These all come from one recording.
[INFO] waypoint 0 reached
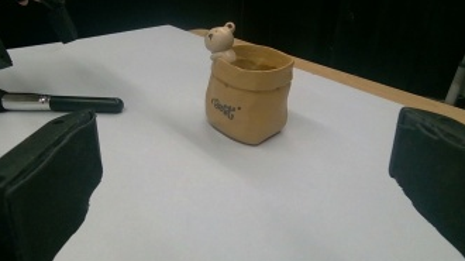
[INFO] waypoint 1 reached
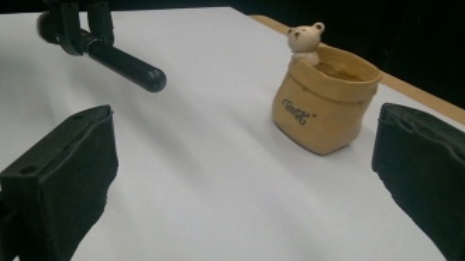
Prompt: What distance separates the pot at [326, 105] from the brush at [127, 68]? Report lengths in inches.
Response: 6.3 in.

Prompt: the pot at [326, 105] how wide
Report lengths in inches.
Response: 2.9 in.

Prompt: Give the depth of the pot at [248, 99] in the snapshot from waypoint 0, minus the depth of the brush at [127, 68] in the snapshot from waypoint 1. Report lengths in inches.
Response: 2.5 in.

